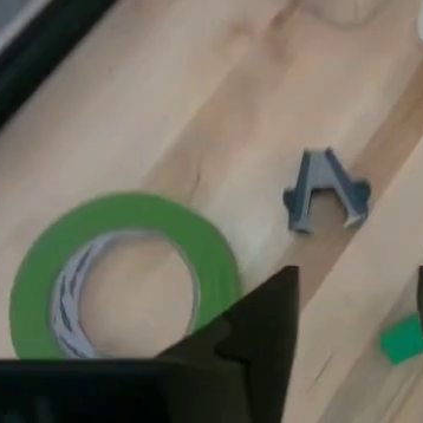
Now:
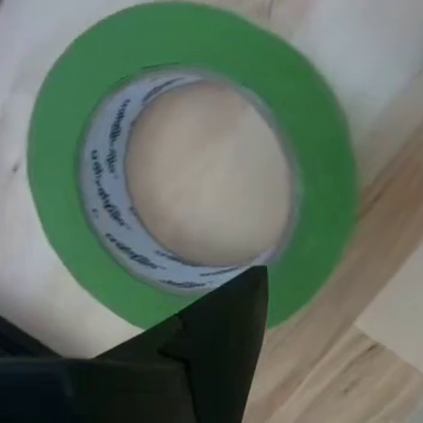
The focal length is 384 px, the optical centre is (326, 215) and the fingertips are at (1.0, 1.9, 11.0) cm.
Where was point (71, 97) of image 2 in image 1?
[56, 244]
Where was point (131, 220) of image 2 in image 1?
[77, 329]
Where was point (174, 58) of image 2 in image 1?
[129, 224]
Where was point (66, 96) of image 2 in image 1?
[53, 244]
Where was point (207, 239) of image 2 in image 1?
[131, 343]
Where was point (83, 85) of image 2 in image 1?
[66, 238]
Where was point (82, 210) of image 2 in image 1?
[45, 319]
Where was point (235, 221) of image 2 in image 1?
[153, 328]
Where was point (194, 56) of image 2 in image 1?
[142, 223]
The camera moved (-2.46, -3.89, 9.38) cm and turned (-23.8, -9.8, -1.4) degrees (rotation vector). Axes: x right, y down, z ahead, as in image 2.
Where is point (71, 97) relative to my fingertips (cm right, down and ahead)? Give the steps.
Same point in image 1: (56, 244)
Lens distortion: small
Without the rotation = (56, 244) rotated by (23.8, 9.8, 1.4) degrees = (134, 78)
Disparity in x = 134 − 71 = 63 px
Pixels from centre = 134 − 326 = -192 px
Depth = (focal length × move right − pixels from centre × move ahead) / disparity = (384 × (-2.46) − (-192) × 9.38) / 63 = (-944.64 − (-1800.96)) / 63 = 856.32 / 63 = 13.6 cm
Right of the camera ≈ -9.2 cm
Down from the camera ≈ -4.2 cm
Offset = (right, down, depth) − fingertips = (-9.2, -4.2, 13.6) − (1.0, 1.9, 11.0) = (-10.2, -6.1, 2.6) cm
Between the fingers? no
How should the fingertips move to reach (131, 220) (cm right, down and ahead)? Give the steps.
Same point in image 1: (77, 329)
Lens distortion: small
Without the rotation = (77, 329) rotated by (23.8, 9.8, 1.4) degrees = (167, 158)
Disparity in y = 158 − 220 = -62 px
Pixels from centre = 158 − 215 = -57 px
Depth = (focal length × move down − pixels from centre × move ahead) / disparity = (384 × (-3.89) − (-57) × 9.38) / (-62) = (-1493.76 − (-534.66)) / (-62) = -959.1 / (-62) = 15.5 cm
Right of the camera = (x − centre x) × depth / focal length = (131 − 326) × 15.5 / 384 = -7.9 cm
Down from the camera = (y − centre y) × depth / focal length = (220 − 215) × 15.5 / 384 = 0.2 cm
Offset = (right, down, depth) − fingertips = (-7.9, 0.2, 15.5) − (1.0, 1.9, 11.0) = (-8.9, -1.7, 4.5) cm
Between the fingers? no
